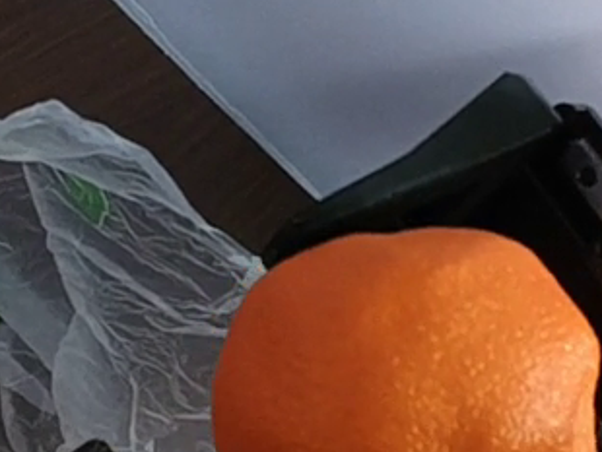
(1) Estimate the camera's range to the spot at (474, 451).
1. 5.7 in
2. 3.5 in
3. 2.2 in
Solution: 2
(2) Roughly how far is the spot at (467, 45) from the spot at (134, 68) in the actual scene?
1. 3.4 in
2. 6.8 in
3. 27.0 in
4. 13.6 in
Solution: 4
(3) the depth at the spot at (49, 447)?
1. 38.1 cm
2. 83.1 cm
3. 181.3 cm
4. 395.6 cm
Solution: 1
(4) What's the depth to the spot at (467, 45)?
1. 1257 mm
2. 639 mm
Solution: 2
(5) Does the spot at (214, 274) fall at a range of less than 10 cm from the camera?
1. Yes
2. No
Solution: 2
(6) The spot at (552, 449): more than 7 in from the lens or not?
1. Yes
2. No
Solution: 2
